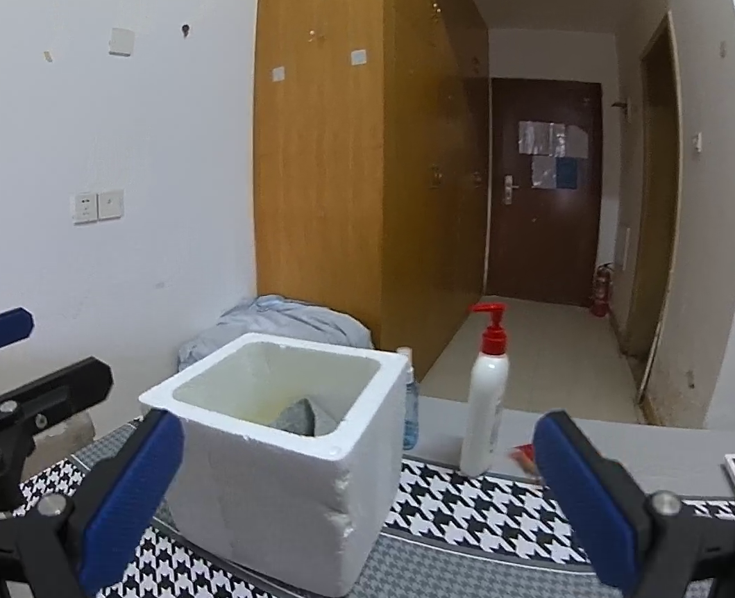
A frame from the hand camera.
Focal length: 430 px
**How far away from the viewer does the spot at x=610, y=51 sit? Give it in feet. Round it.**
about 9 feet

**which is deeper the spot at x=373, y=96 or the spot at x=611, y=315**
the spot at x=611, y=315

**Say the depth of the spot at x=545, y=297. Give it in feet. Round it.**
about 12 feet

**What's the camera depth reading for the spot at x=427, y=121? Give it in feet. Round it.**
about 6 feet

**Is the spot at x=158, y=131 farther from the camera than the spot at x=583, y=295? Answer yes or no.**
no

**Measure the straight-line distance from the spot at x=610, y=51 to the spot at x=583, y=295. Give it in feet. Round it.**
about 8 feet

